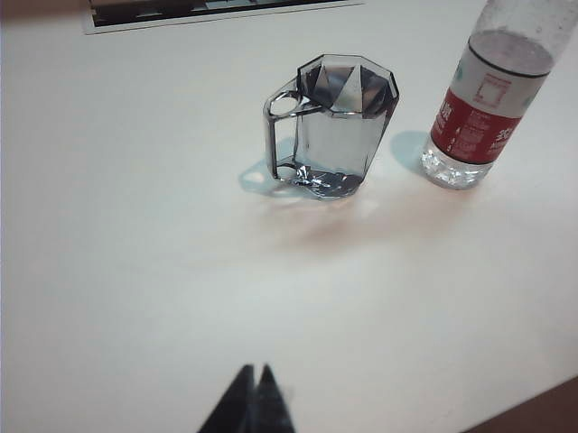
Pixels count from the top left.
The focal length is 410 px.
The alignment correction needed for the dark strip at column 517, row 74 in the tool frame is 16.9 centimetres to the right and 2.5 centimetres up.
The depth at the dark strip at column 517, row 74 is 30.3 centimetres.
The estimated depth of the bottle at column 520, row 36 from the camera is 29.0 centimetres.
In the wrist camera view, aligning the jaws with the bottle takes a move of 16.5 centimetres to the right and 5.1 centimetres up.
